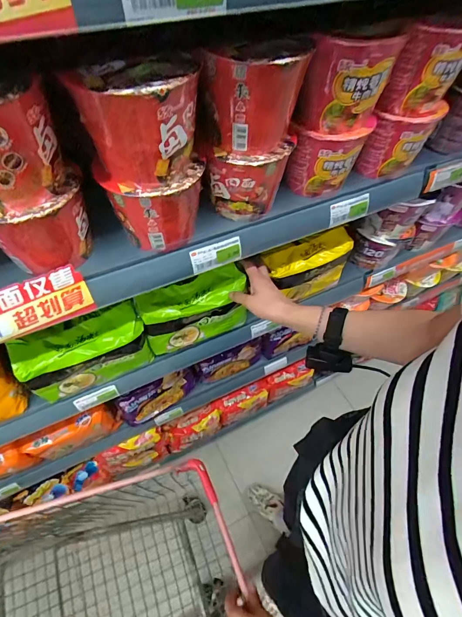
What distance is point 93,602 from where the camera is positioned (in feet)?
2.360

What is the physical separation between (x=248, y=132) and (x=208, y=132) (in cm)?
5.0

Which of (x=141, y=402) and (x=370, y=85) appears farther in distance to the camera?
(x=141, y=402)

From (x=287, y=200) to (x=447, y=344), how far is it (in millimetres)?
342

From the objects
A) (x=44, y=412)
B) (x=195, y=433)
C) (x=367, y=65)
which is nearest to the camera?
(x=367, y=65)

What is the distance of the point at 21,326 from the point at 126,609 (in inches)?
27.05

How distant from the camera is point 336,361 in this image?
51.0 cm

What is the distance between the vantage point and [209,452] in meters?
1.261

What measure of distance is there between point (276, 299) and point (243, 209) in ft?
0.486

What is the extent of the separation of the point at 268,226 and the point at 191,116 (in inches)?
8.22

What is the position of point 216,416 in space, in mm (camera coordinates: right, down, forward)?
(-46, 348, 1075)

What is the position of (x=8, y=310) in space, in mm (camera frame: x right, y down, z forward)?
(-270, 3, 403)

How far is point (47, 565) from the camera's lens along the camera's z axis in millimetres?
755

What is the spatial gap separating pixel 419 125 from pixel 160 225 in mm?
406

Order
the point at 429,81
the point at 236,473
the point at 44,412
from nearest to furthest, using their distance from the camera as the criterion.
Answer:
the point at 429,81
the point at 44,412
the point at 236,473

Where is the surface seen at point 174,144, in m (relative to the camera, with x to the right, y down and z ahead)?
(-0.058, -0.168, 0.341)

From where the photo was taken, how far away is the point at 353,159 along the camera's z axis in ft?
1.622

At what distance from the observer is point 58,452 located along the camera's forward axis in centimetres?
79.8

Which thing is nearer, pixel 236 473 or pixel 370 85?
pixel 370 85

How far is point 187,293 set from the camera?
60.6cm

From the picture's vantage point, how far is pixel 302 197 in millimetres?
540

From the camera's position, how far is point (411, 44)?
0.410 metres
